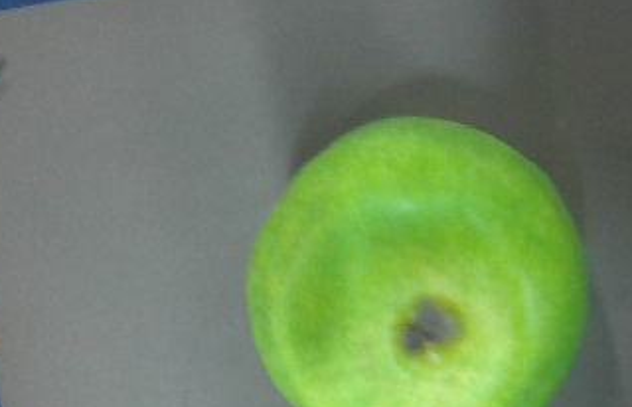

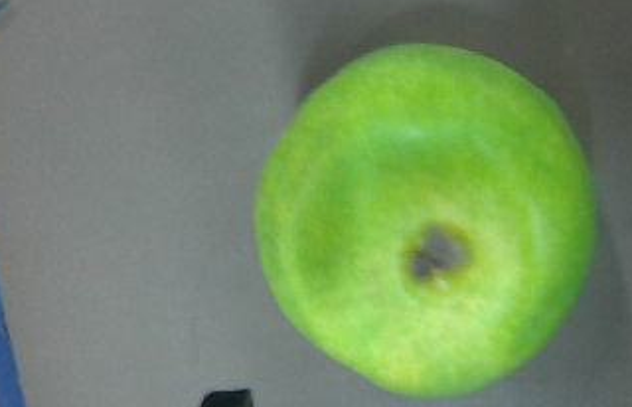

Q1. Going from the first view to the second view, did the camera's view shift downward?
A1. yes

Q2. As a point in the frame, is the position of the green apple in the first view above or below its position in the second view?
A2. below

